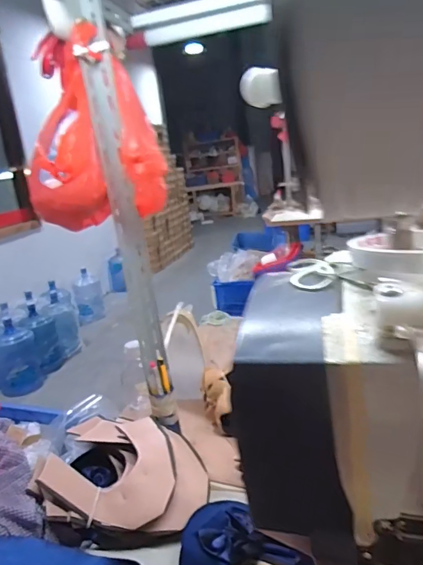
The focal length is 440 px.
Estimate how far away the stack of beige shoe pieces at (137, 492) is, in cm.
69.0
